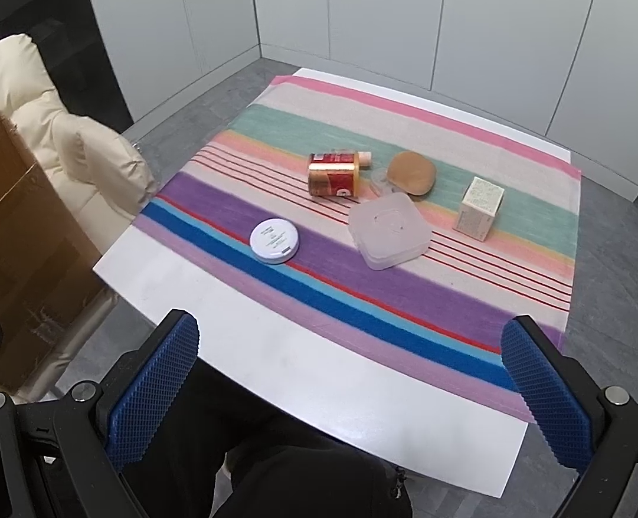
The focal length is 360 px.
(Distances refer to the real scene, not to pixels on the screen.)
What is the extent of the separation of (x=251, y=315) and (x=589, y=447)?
350 mm

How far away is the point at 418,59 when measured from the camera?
1128mm

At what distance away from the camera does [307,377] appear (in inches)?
13.42

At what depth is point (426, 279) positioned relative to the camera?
38.8 centimetres

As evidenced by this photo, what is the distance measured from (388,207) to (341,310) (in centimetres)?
14.9

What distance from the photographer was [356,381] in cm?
33.6

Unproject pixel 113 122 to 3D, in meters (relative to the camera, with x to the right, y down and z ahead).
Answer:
(-0.790, -0.483, 1.146)

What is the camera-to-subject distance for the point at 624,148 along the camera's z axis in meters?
0.85

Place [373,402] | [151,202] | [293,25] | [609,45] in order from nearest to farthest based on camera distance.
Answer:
[373,402] < [151,202] < [609,45] < [293,25]

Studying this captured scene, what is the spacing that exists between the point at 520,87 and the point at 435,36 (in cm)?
34.1

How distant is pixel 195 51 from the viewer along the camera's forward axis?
1263 mm

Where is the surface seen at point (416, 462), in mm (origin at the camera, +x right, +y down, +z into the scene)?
(84, 190, 288)

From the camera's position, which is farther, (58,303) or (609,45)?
(609,45)

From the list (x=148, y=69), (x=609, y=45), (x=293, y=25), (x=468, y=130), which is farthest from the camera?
(x=293, y=25)

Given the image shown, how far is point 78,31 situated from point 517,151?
50.47 inches

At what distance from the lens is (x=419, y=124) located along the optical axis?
0.53 meters

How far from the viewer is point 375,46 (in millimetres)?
1190

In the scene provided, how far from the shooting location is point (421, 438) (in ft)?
0.98

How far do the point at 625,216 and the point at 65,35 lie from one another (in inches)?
78.34

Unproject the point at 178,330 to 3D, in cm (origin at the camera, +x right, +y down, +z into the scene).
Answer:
(-4.2, 2.2, 10.2)

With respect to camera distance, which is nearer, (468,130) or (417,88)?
(468,130)

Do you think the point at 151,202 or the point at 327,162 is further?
the point at 151,202

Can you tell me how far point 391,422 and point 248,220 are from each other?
11.29 inches
